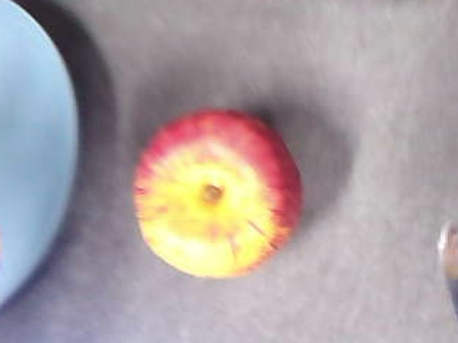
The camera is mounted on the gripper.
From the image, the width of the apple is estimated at 0.069 m.
